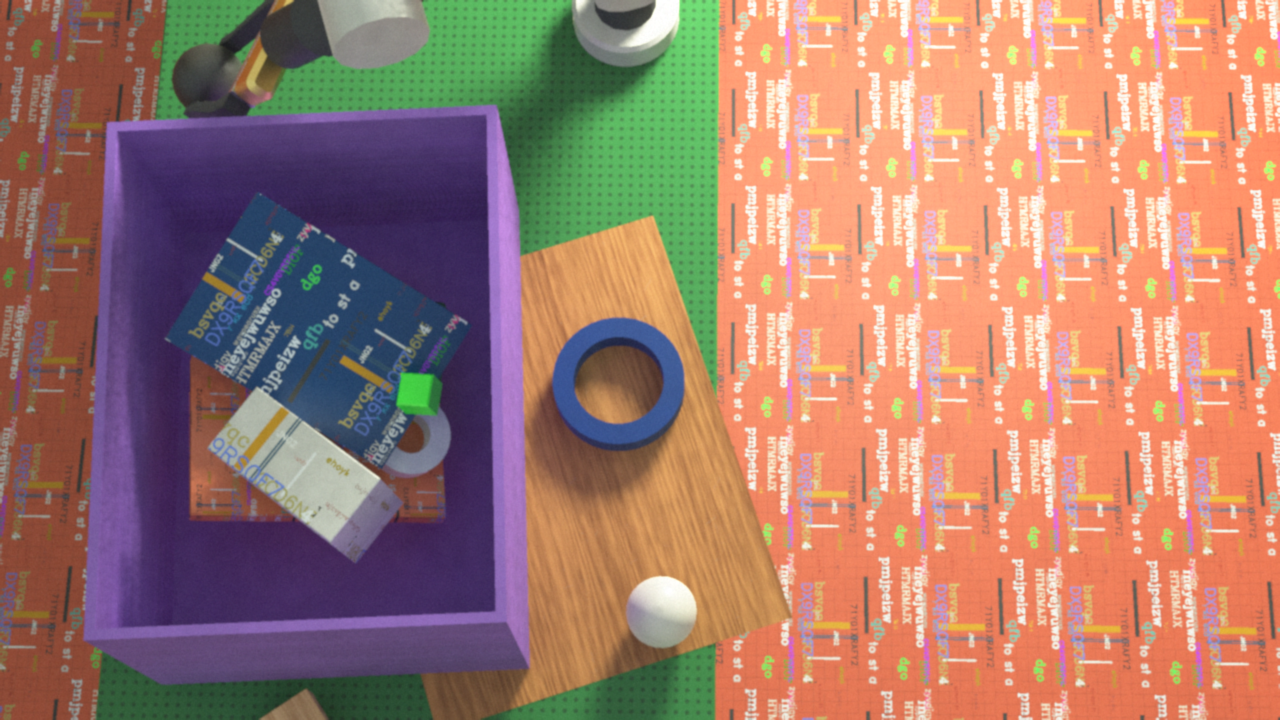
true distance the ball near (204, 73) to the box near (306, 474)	0.38 m
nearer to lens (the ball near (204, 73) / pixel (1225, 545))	The ball near (204, 73)
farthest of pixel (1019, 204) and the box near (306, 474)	Pixel (1019, 204)
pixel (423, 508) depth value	1.56 m
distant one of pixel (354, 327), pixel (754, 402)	Pixel (754, 402)
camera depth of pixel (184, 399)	1.67 m
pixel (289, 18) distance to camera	1.49 m
